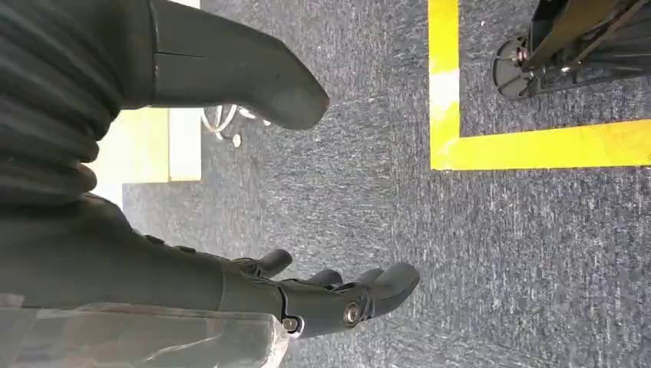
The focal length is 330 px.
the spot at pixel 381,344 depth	76.0 centimeters
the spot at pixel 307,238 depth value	90.9 centimeters
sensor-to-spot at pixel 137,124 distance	123.3 centimeters
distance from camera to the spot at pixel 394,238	71.9 centimeters
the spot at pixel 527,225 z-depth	53.9 centimeters
